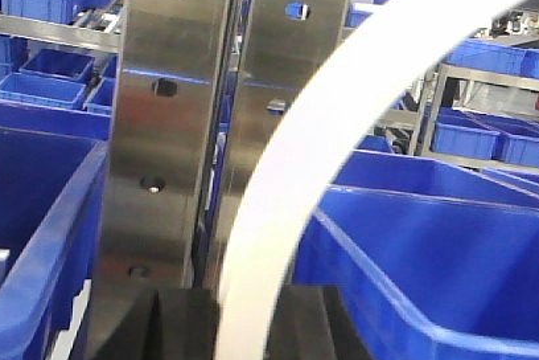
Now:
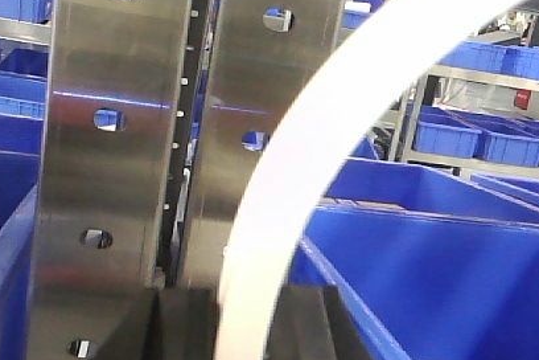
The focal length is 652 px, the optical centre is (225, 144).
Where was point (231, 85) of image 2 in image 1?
[259, 64]
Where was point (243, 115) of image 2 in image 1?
[269, 88]
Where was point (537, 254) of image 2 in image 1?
[535, 235]
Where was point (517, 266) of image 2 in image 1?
[517, 246]
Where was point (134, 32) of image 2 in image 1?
[184, 20]
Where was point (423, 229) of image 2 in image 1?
[431, 210]
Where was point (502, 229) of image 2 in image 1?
[504, 212]
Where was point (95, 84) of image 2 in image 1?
[154, 61]
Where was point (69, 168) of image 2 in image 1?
[131, 128]
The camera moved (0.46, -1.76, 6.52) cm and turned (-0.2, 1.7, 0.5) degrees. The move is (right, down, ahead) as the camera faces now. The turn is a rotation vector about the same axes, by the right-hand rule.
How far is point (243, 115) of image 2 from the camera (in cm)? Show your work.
In image 1: (269, 88)
Lens distortion: small
Without the rotation = (269, 88) rotated by (0.2, -1.7, -0.5) degrees = (249, 85)
Shift in y = 85 - 115 = -30 px
Pixels from centre = 85 - 144 = -59 px
Depth = (focal length * move down - pixels from centre * move ahead) / shift = (652 * (-1.76) - (-59) * 6.52) / (-30) = (-1147.52 - (-384.68)) / (-30) = -762.84 / (-30) = 25.4 cm
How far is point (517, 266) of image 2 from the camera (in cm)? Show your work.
In image 1: (517, 246)
Lens distortion: small
Without the rotation = (517, 246) rotated by (0.2, -1.7, -0.5) degrees = (495, 240)
Shift in y = 240 - 266 = -26 px
Pixels from centre = 240 - 144 = 96 px
Depth = (focal length * move down - pixels from centre * move ahead) / shift = (652 * (-1.76) - 96 * 6.52) / (-26) = (-1147.52 - 625.92) / (-26) = -1773.44 / (-26) = 68.2 cm
